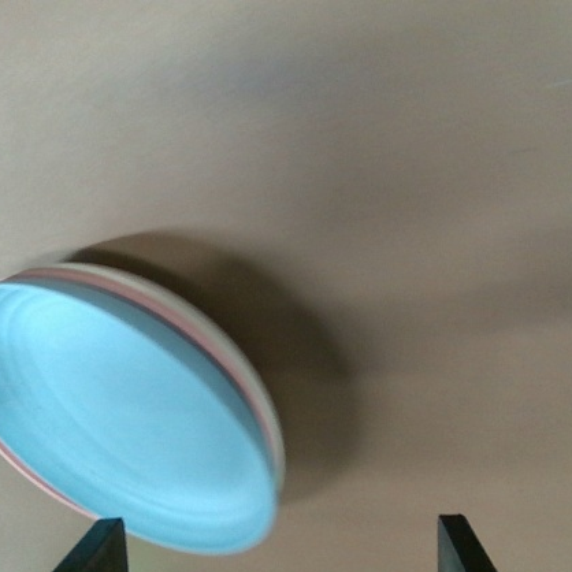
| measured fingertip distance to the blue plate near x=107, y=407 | 195 millimetres |
